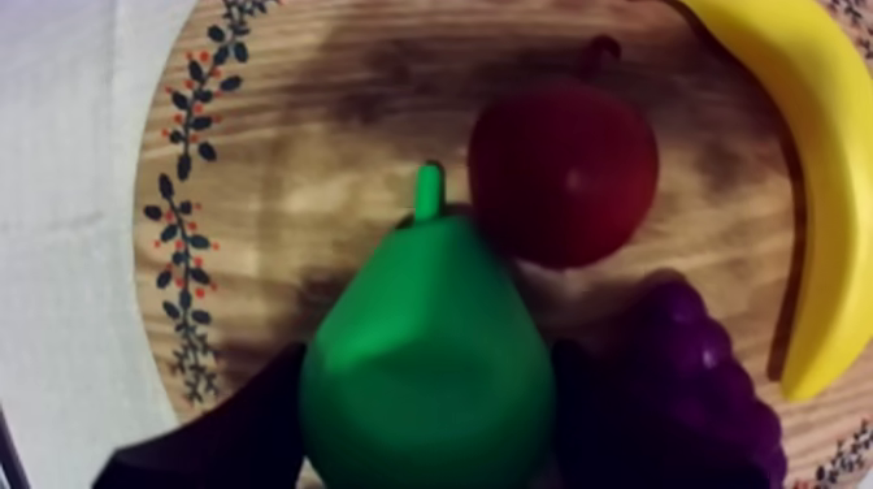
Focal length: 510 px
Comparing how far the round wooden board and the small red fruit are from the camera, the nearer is the small red fruit.
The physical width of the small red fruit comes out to 0.05 m.
